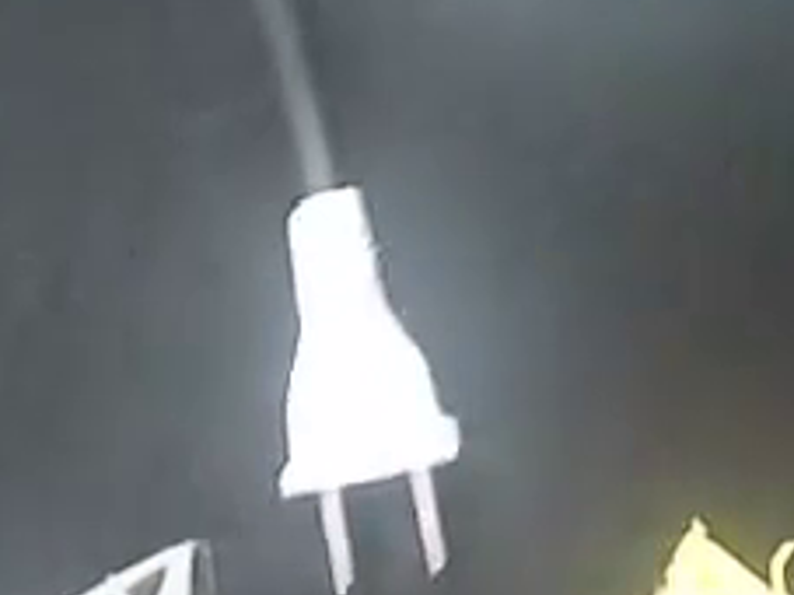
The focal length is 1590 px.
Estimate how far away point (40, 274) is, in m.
0.23
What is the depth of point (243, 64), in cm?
22.3
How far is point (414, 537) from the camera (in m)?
0.22
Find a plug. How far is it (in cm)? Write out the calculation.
Pixel: (369, 421)
Opposite edges: (287, 388), (434, 392)
Size in the image = √((434 − 287)² + (392 − 388)²) = 147 px
Actual size ≈ 2.0 cm
Distance from the camera = focal length × actual size / size in the image = 1590 × 2.0 / 147 = 21.6 cm
